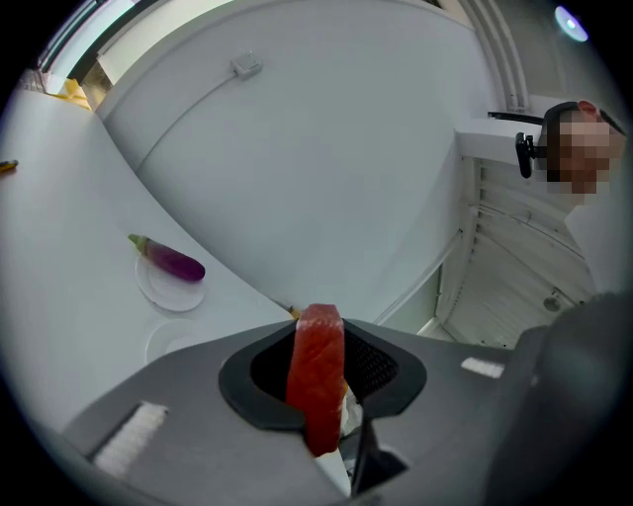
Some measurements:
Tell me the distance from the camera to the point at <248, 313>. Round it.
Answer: 0.4 m.
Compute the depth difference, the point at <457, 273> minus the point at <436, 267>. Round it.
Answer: 0.5 m.
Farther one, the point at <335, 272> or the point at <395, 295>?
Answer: The point at <395, 295>.
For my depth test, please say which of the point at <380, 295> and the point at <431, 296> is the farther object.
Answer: The point at <431, 296>.
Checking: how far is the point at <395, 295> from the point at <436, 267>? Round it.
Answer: 0.6 m.
